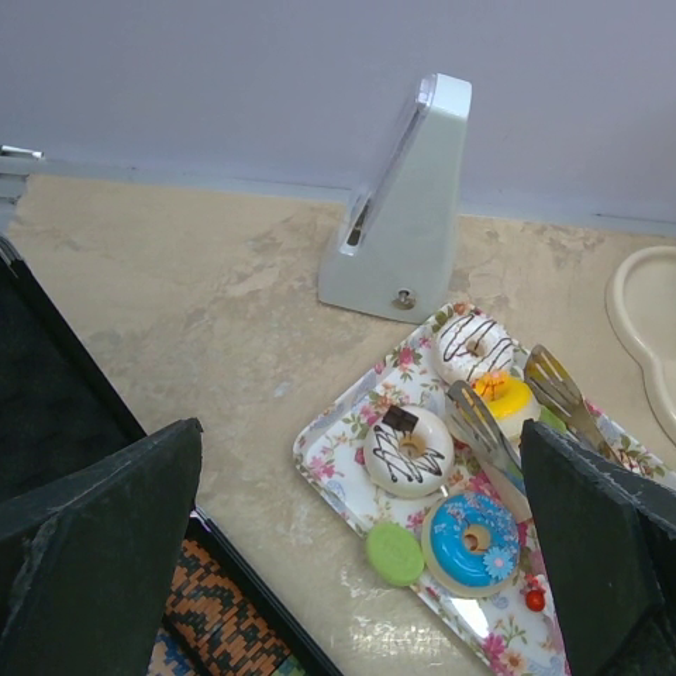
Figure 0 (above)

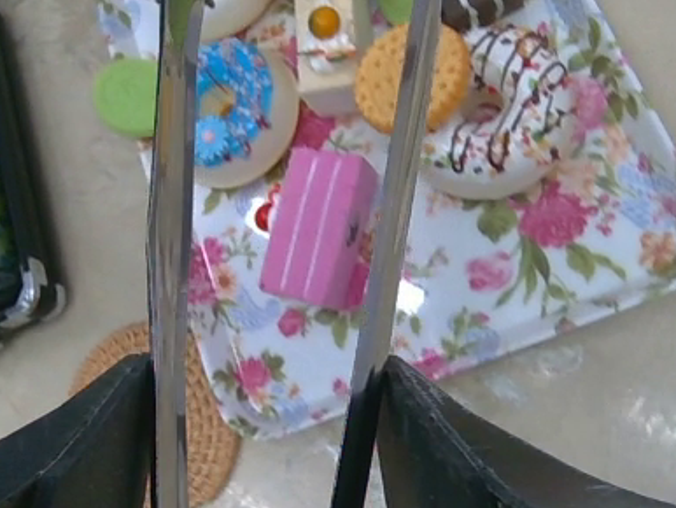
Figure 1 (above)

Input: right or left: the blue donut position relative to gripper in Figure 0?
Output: right
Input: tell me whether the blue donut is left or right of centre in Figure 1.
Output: left
